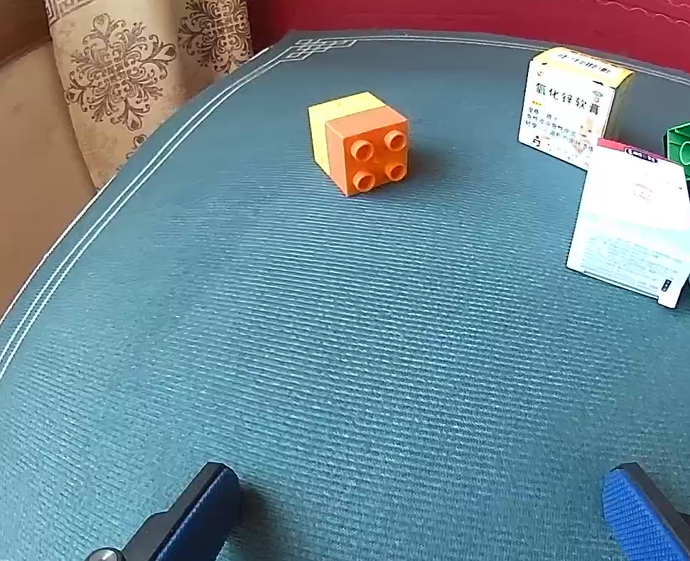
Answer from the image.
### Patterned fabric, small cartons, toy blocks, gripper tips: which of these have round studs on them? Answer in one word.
Blocks

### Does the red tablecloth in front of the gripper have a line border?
Yes, but it's dark teal, not red.

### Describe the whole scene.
A dark teal surface with a pale line border holds an orange and yellow toy block, two small cartons and part of a green block at the right edge. Behind it are a red surface and beige fabric with a brown ornate pattern. Two blue-and-black gripper tips show at the bottom corners.

### Can you tell how far point (x=133, y=417) is from the camera (millimetres)? Tell me briefly.
Somewhere near 132 mm.

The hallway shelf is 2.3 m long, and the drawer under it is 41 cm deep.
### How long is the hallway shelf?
The hallway shelf is 2.3 m long.

